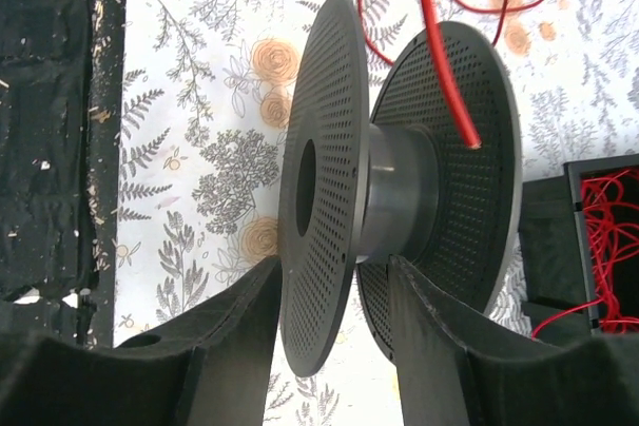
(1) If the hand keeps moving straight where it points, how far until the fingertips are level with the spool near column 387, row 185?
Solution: 6.2 centimeters.
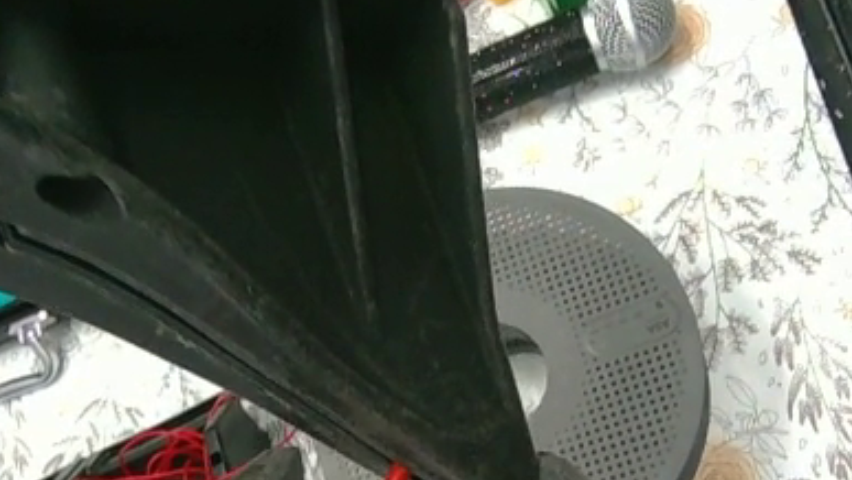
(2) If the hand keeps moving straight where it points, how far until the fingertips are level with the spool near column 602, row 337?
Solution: 19.1 centimeters.
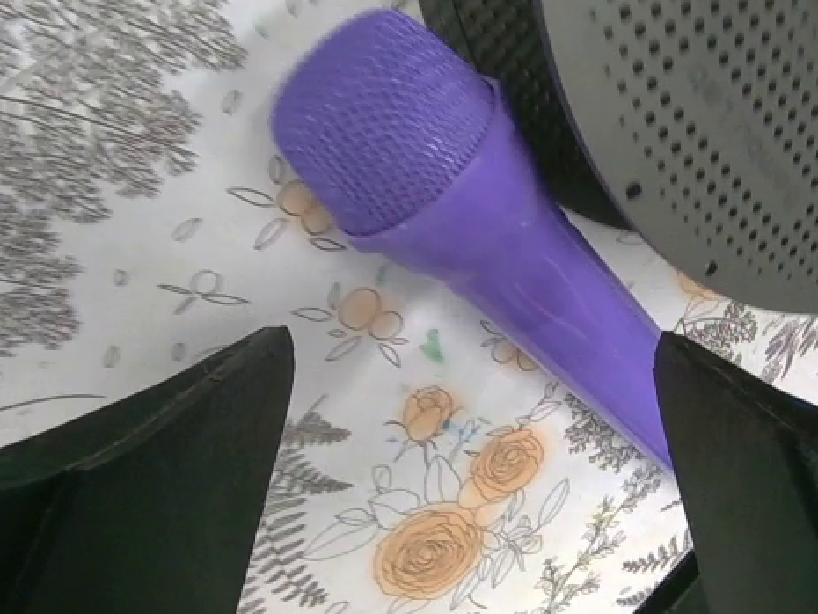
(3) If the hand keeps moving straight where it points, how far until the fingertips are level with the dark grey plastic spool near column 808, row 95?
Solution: 3.9 centimeters.
